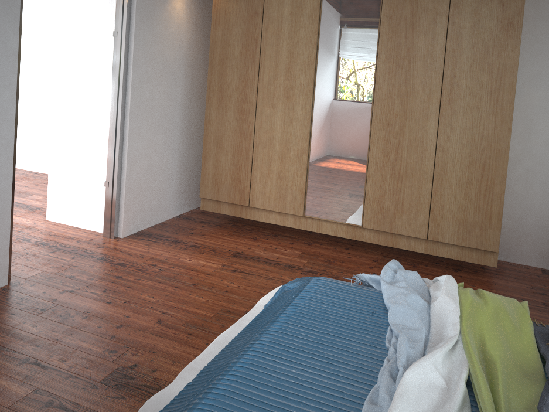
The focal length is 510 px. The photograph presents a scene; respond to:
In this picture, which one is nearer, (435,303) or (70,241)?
(435,303)

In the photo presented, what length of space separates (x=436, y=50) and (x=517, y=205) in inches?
53.6

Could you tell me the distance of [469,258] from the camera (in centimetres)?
347

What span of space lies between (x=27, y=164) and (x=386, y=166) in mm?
4046

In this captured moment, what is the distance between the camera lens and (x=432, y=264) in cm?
375

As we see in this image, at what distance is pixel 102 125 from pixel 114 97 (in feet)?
0.86

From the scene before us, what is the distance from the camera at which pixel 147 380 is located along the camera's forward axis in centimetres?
220

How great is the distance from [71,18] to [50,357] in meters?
2.43

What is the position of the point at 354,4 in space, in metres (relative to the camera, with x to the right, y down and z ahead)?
(0.56, -1.38, 3.37)

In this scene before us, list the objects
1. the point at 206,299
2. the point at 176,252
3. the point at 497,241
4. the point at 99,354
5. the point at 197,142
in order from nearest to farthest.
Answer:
1. the point at 99,354
2. the point at 206,299
3. the point at 497,241
4. the point at 176,252
5. the point at 197,142

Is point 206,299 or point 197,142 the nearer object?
point 206,299

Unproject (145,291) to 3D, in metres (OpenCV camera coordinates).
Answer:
(-0.71, 0.46, 2.96)

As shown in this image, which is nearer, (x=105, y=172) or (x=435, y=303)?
(x=435, y=303)

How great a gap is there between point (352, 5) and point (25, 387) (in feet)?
9.28

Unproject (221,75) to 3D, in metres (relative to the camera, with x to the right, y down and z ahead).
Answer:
(-0.41, -1.00, 3.85)

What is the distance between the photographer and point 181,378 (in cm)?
220

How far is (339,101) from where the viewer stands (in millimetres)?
3552

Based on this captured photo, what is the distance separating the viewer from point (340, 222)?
12.3 feet

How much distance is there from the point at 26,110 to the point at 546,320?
5158 mm

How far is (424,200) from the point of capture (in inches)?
136

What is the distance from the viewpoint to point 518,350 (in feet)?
6.15

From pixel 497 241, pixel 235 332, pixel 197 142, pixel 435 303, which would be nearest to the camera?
pixel 435 303

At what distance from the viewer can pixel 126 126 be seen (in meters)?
3.57
